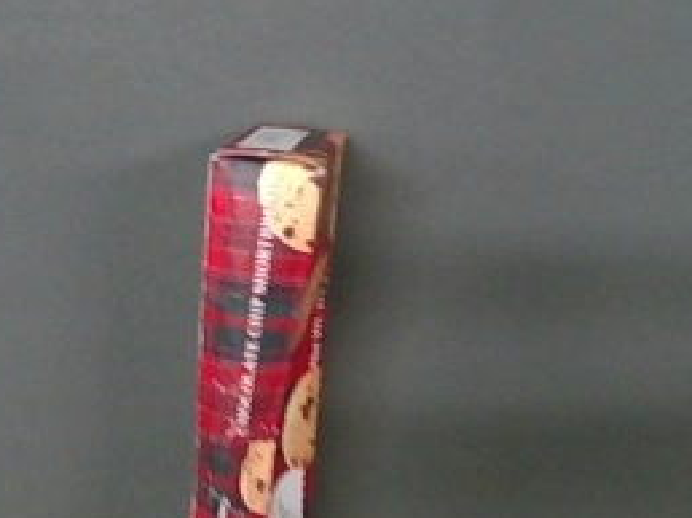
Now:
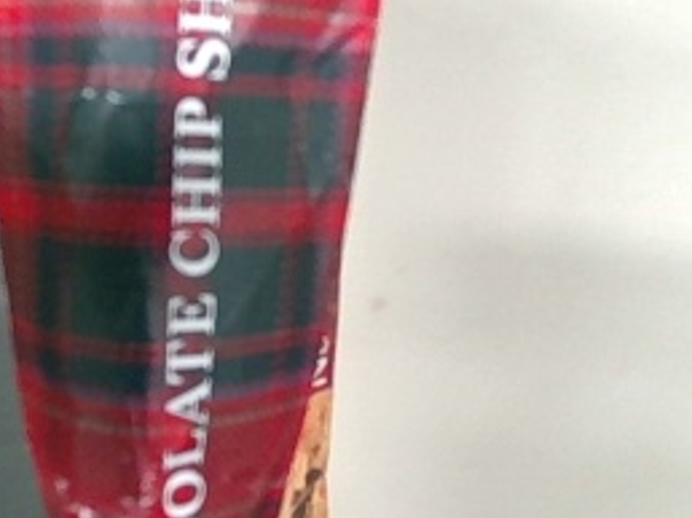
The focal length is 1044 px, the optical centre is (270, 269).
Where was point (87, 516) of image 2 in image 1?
moved
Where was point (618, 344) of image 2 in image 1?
out of view
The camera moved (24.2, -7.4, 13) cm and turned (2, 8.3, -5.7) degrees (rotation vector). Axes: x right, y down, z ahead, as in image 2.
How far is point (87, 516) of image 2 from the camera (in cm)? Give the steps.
Same point in image 1: it moved, so can't triangulate
Depth by eye ≈ 9.6 cm
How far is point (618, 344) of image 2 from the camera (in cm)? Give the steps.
Same point in image 1: out of view, so can't triangulate
Depth by eye ≈ 32.6 cm
